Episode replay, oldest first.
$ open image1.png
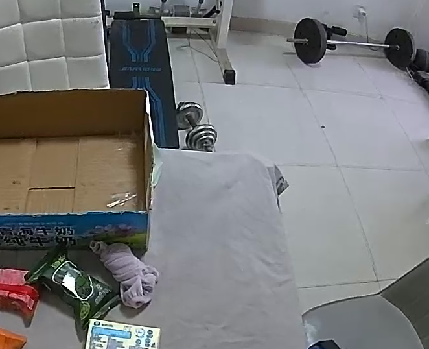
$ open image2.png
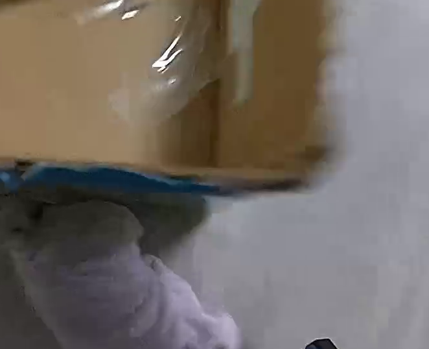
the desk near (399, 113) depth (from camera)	0.6ft
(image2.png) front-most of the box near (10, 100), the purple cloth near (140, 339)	The purple cloth
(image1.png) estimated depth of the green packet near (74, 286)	2.0ft
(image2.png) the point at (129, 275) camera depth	0.5ft
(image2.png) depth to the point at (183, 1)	0.6ft
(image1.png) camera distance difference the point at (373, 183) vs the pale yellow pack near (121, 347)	4.7ft
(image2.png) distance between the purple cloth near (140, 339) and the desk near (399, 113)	0.6ft
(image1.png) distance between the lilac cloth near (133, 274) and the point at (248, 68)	6.6ft
